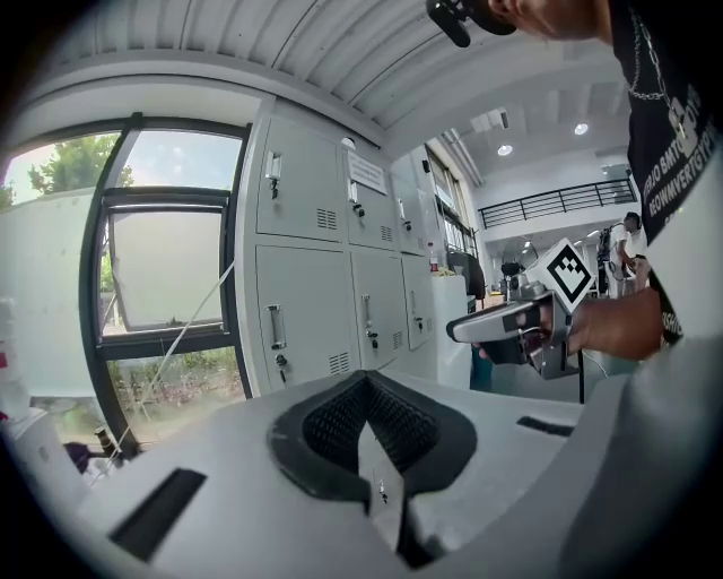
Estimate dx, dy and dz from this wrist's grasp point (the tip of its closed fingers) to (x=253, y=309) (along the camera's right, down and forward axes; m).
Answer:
(-0.262, -0.004, 0.248)

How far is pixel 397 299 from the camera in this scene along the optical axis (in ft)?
2.341

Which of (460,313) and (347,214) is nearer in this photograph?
(347,214)

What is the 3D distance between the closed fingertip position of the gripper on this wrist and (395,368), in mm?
651

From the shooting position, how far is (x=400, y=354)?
0.705m

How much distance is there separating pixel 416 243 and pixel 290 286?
68.7 centimetres

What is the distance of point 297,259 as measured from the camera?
0.443m

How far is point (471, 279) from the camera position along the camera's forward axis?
221.3cm

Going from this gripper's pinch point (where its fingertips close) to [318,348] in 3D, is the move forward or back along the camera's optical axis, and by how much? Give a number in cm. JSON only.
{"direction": "forward", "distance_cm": 34.8}

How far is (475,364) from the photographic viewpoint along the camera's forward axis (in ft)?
4.637

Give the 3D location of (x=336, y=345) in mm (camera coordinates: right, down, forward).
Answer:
(-79, 174, 499)

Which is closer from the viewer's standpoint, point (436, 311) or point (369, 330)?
point (369, 330)

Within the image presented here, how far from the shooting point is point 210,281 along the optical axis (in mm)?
853

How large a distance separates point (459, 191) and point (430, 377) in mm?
6340

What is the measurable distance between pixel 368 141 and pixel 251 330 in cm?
193.9

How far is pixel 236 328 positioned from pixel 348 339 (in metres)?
0.755

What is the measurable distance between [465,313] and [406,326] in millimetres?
791

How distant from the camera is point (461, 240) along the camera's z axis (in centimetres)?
410.2

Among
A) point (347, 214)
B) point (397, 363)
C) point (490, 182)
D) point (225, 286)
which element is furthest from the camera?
point (490, 182)

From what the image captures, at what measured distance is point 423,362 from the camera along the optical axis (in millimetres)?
833

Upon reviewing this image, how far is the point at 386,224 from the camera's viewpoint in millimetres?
718

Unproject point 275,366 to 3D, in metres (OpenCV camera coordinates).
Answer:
(-0.217, 0.196, 0.375)

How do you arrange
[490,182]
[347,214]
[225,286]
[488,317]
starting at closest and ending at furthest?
[488,317]
[347,214]
[225,286]
[490,182]

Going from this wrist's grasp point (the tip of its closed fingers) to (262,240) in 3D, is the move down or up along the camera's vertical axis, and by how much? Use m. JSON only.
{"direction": "up", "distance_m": 0.173}

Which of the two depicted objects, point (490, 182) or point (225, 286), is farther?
point (490, 182)

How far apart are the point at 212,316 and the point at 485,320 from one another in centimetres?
127.1

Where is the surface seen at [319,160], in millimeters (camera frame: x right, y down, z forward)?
(-150, -446, 503)
